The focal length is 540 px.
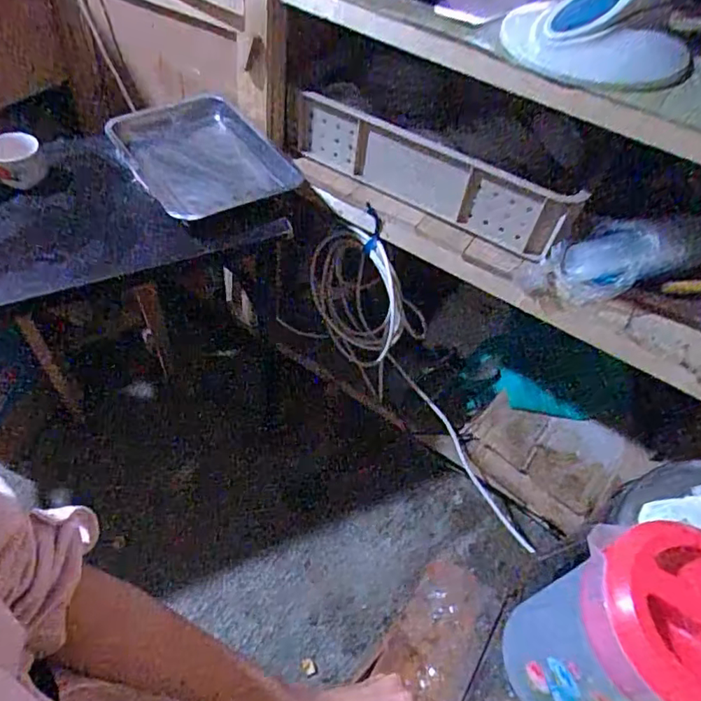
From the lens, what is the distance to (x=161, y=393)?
1374 millimetres

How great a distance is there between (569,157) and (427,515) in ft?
3.10

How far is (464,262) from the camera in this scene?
42.75 inches

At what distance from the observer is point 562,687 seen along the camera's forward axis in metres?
0.45

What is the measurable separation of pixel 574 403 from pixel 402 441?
1.456ft

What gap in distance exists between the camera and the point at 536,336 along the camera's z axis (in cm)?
128.0

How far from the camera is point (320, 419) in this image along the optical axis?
58.80 inches

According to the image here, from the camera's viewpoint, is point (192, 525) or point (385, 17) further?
point (192, 525)

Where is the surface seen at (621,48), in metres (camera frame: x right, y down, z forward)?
(0.396, -0.441, 0.809)

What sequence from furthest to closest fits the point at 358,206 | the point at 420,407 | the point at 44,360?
the point at 420,407 > the point at 44,360 > the point at 358,206

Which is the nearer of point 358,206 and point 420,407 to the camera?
point 358,206

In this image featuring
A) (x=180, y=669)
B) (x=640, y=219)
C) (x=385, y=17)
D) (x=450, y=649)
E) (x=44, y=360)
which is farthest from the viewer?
(x=44, y=360)

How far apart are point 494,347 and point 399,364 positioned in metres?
0.23

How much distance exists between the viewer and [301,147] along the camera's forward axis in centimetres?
115.9

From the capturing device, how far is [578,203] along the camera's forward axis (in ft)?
3.15

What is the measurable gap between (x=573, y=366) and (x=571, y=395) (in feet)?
0.30

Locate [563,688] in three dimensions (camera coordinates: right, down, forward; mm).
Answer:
(176, 280, 454)

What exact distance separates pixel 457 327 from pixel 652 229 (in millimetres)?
434

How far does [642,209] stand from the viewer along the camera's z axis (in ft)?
3.15

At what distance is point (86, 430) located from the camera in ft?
4.32

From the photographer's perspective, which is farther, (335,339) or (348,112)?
(335,339)

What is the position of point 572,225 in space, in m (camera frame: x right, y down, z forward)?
(0.396, -0.223, 0.985)

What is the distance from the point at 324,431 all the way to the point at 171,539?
0.50 m
